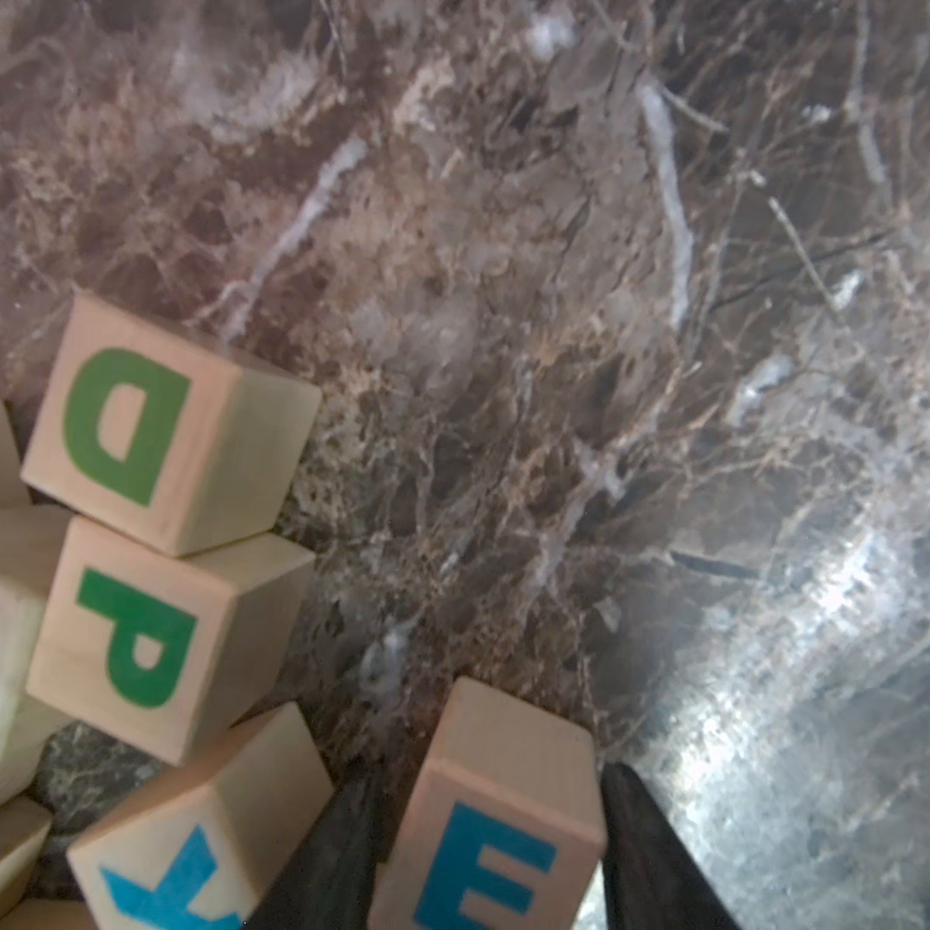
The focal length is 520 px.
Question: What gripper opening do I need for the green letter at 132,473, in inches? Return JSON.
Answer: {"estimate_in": 0.7}

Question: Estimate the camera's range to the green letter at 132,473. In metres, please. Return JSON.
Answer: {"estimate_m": 0.080}

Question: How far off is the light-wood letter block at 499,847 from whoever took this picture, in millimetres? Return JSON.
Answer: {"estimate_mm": 78}

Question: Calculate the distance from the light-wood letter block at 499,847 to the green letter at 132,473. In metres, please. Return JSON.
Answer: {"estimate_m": 0.077}

